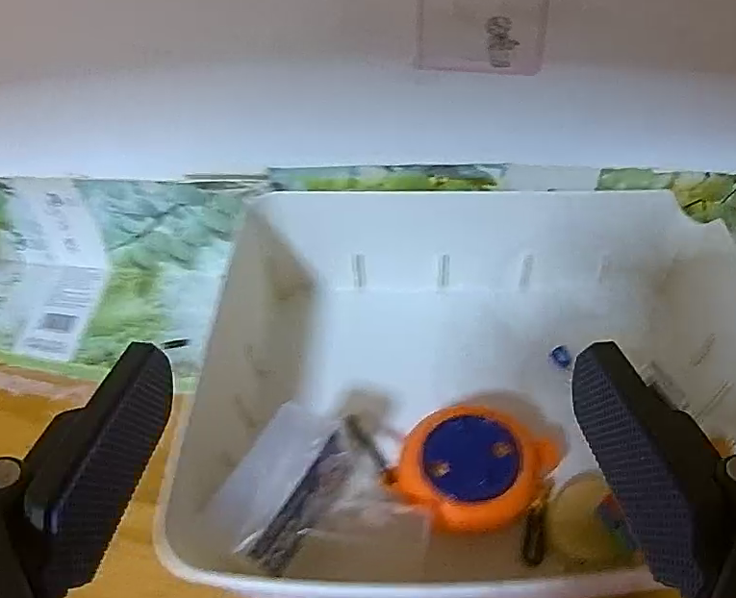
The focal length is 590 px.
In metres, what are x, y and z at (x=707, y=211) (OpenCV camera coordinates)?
(0.241, -0.053, 0.367)

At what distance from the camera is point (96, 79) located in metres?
0.325

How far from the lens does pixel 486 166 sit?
356mm

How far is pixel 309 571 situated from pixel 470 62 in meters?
0.293

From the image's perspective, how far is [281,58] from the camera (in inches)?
12.19

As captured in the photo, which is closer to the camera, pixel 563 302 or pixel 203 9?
pixel 203 9

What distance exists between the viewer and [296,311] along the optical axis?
41.6cm

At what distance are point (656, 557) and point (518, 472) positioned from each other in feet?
0.756

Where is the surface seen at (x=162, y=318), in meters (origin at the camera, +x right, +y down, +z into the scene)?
(-0.151, 0.018, 0.421)

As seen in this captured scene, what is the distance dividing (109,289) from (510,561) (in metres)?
0.348

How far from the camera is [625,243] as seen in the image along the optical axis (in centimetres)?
38.6

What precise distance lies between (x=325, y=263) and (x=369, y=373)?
0.085 m

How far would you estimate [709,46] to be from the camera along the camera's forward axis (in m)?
0.279

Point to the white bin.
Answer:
(269,569)

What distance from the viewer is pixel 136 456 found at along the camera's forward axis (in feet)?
0.309

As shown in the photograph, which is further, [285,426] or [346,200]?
[346,200]

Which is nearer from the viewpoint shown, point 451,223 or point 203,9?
point 203,9

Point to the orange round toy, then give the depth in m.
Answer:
(476, 470), 0.298 m

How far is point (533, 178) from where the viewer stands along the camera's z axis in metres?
0.359
